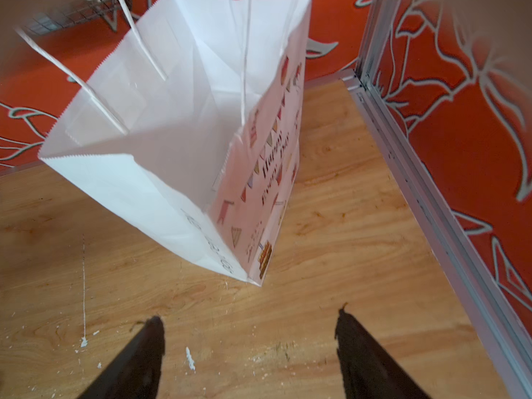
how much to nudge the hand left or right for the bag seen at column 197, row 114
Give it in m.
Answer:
left by 0.079 metres
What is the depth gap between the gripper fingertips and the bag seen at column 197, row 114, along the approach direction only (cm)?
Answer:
about 28.4 centimetres
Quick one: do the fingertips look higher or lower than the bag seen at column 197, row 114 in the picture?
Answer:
lower
